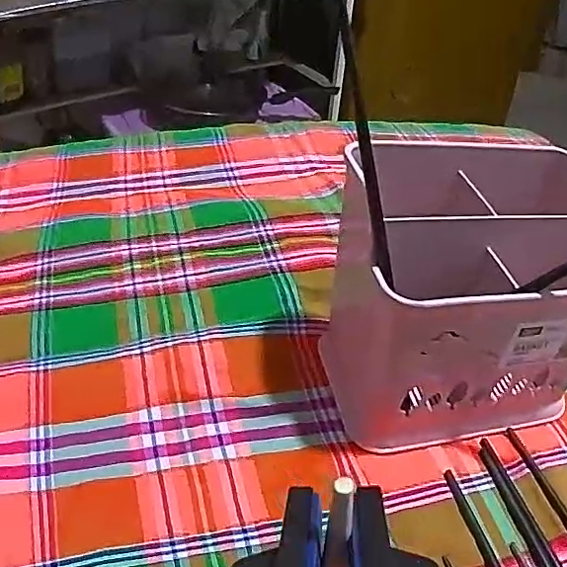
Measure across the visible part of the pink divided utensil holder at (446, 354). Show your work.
Actual size ≈ 17.3 cm
Edges: (471, 437), (484, 144)
Size in the image = √((484 - 471)² + (437 - 144)²) = 293 px
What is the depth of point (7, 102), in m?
1.30
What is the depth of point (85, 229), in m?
0.44
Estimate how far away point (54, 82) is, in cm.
136.2
